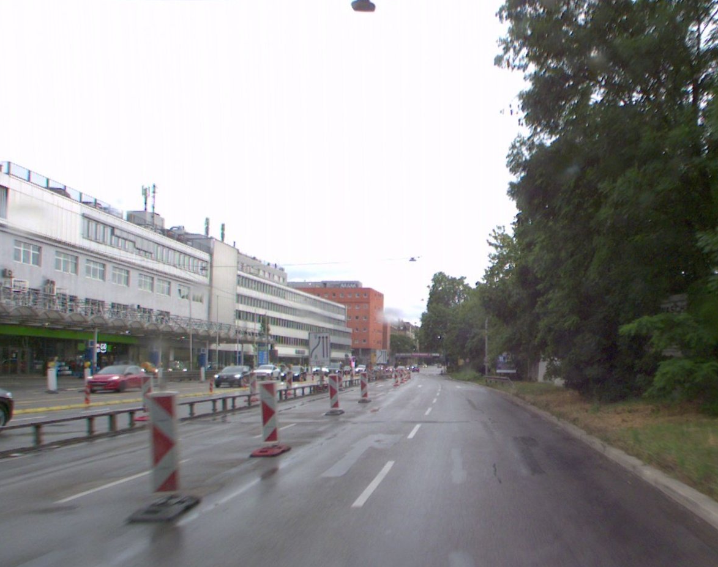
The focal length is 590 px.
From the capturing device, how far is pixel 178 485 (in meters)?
6.58

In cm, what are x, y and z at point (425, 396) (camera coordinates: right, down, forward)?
(339, 533, 2786)

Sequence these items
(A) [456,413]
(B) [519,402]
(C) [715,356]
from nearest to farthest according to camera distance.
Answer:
(C) [715,356], (A) [456,413], (B) [519,402]

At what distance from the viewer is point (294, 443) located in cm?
1178

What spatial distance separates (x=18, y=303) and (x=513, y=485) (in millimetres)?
56716

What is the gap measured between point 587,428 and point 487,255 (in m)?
33.9

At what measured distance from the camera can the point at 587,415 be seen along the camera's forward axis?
45.6ft

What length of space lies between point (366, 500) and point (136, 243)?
72.3 meters

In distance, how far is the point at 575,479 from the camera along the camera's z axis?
7.19 m

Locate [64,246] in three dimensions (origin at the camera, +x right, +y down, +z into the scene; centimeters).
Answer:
(-2656, -286, 6318)

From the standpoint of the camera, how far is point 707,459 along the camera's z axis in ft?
21.5

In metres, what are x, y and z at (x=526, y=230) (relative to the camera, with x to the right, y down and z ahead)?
(5.25, -1.60, 17.78)

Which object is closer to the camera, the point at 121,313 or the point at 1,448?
the point at 1,448

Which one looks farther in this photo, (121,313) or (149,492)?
(121,313)

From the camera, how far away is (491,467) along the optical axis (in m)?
8.31

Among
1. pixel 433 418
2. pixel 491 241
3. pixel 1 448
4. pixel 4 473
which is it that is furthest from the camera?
pixel 491 241

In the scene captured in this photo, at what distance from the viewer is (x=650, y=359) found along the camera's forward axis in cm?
1563

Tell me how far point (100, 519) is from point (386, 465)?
3.86 meters

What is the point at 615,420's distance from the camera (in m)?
12.1

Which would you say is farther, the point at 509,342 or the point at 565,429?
the point at 509,342

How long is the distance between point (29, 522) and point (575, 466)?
661 centimetres

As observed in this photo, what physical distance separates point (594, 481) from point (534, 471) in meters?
1.04

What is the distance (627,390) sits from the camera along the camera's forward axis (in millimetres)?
16590
